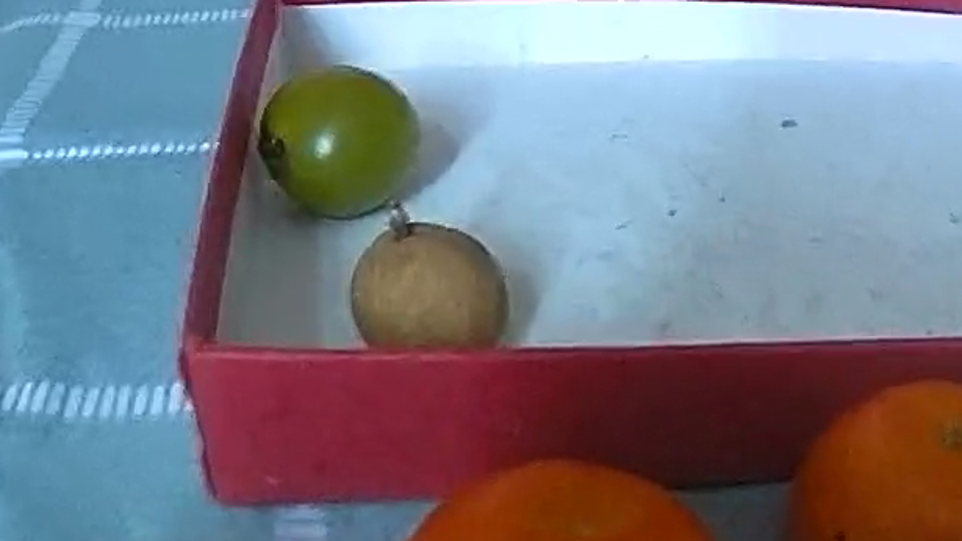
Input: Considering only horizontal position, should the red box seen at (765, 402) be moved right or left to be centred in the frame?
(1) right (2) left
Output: 2
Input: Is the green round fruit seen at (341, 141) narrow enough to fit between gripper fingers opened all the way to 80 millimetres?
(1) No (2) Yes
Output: 2
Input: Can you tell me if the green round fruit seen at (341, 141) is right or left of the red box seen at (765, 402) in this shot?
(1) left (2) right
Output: 1
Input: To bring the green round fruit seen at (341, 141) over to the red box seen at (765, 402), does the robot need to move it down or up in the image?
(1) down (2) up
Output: 1
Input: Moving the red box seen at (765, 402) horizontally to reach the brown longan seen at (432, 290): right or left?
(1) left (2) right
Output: 1
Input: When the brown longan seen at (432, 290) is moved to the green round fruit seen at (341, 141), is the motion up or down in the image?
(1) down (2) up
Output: 2
